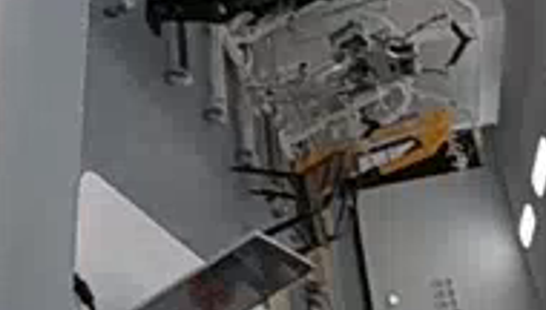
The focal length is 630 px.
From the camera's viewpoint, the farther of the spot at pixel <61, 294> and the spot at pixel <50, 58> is the spot at pixel <50, 58>.
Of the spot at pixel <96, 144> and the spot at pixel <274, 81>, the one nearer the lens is the spot at pixel <96, 144>.
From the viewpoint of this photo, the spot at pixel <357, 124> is 4.67 metres away.
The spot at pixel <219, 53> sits 4.09 metres from the camera.
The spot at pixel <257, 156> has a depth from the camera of 4.52 metres.
